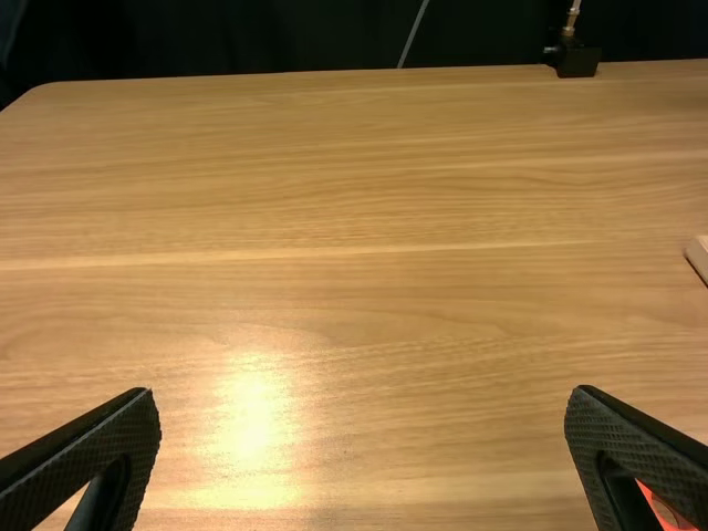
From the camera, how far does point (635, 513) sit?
2.52 inches

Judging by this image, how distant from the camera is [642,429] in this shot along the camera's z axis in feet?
0.216

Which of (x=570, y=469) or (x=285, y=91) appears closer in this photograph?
(x=570, y=469)

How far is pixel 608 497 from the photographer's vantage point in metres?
0.068

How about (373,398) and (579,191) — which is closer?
(373,398)

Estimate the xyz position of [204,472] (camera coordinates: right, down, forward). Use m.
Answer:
(-0.072, 0.099, 0.202)

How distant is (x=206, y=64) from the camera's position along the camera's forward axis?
0.690 metres

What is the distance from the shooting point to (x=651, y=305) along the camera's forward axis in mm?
268

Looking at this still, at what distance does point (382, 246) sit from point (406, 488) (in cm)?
16.6

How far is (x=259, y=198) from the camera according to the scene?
0.362 meters

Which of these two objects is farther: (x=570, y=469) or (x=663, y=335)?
(x=663, y=335)

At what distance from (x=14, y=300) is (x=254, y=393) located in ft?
0.610

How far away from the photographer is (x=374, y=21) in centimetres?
65.5

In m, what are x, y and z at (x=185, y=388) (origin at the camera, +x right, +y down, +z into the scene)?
(-0.094, 0.068, 0.234)

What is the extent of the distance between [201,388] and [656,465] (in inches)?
8.61

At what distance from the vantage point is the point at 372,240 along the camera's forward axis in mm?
319

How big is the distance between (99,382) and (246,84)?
420mm

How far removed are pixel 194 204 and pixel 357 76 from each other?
11.87 inches

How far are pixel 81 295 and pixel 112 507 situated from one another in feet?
0.863

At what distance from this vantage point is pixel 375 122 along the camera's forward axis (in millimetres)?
457

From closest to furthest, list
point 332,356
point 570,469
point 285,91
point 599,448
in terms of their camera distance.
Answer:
point 599,448
point 570,469
point 332,356
point 285,91

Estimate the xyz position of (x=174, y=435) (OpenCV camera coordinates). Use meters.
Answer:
(-0.092, 0.086, 0.215)

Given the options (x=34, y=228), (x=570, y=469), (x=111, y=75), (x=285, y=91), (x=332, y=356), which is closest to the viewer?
(x=570, y=469)
